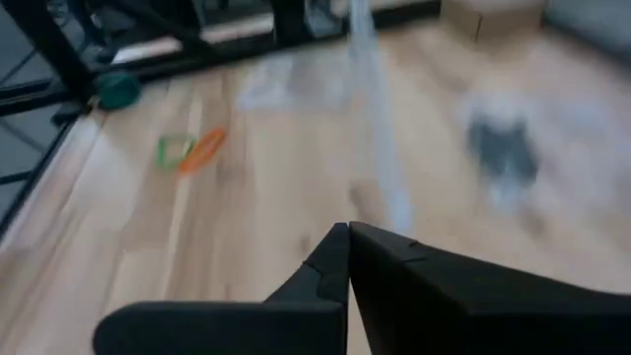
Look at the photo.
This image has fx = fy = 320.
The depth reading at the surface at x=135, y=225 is 12.7 in.
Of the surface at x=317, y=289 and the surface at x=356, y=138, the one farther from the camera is the surface at x=356, y=138.
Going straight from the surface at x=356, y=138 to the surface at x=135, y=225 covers 9.9 in.
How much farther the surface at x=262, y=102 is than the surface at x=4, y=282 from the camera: 6.0 in.
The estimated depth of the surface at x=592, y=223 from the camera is 10.1 in.
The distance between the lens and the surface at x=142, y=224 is 12.7 in.
